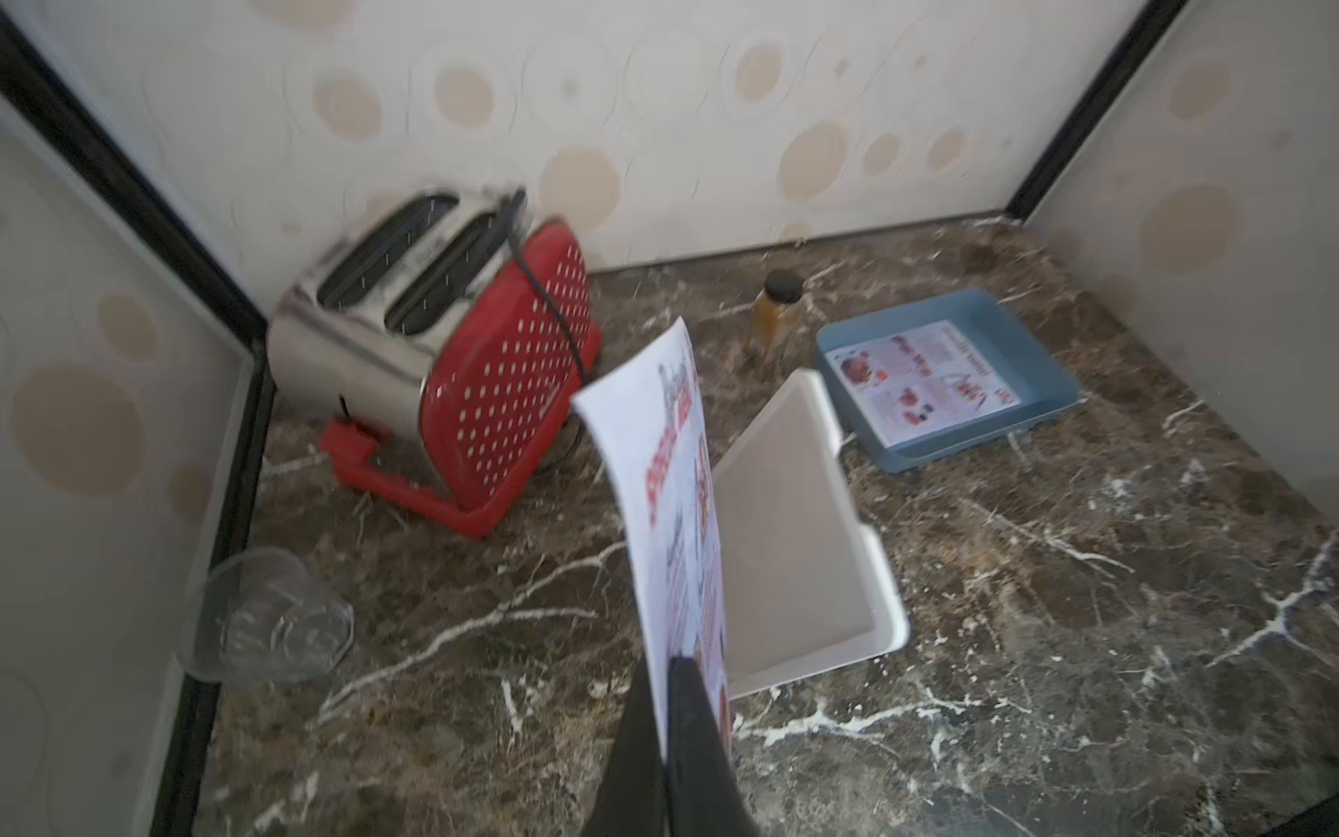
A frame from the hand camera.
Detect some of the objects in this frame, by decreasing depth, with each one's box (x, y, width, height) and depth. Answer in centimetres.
1. blue plastic tray: [817, 289, 263, 183], 57.7 cm
2. small spice jar: [750, 269, 54, 87], 52.3 cm
3. clear plastic cup: [177, 547, 177, 136], 39.1 cm
4. red metal toaster: [268, 192, 333, 345], 33.5 cm
5. white plastic tray: [713, 370, 196, 328], 28.7 cm

